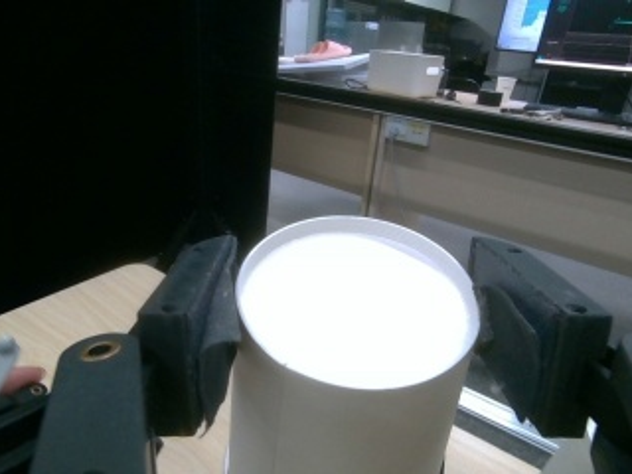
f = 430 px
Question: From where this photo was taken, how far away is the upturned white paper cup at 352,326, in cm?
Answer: 8.6 cm.

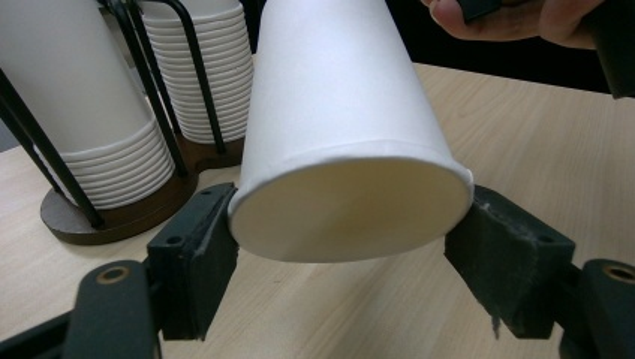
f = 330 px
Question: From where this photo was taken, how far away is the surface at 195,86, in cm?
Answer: 24.8 cm.

